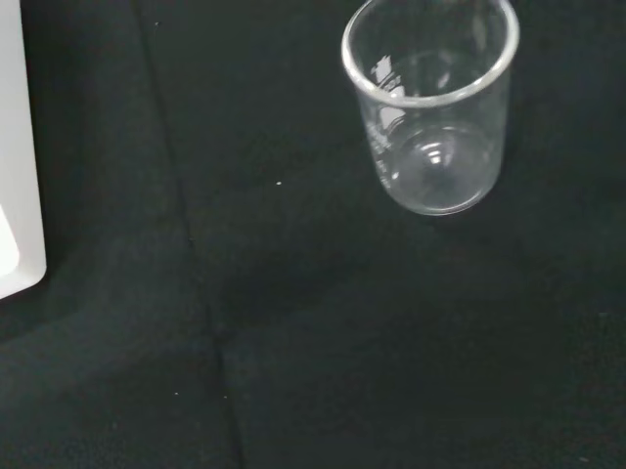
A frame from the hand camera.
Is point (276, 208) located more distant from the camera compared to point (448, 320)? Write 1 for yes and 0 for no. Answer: 1
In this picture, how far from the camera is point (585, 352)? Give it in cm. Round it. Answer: 21 cm
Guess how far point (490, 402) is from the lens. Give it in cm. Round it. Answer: 21 cm
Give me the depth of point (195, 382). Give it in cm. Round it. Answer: 23 cm
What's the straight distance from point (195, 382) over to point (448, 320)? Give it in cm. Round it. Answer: 10 cm
